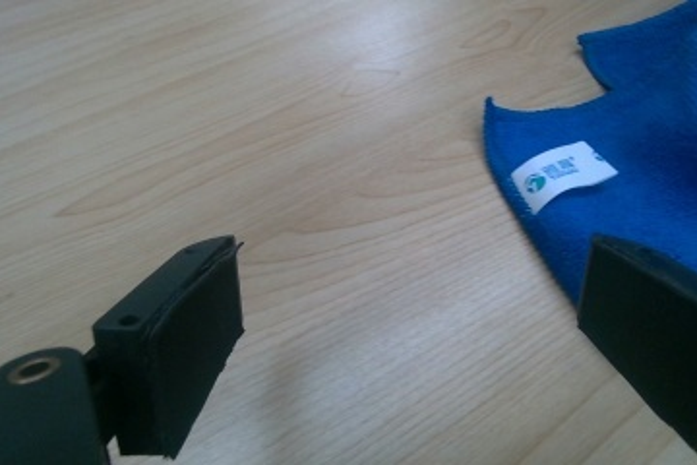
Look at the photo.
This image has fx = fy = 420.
The distance from the camera to the blue cloth near [678, 126] is 15.3 centimetres.
The longest visible dimension of the small white tag is 3.1 centimetres.
The camera is separated from the small white tag by 15.4 centimetres.
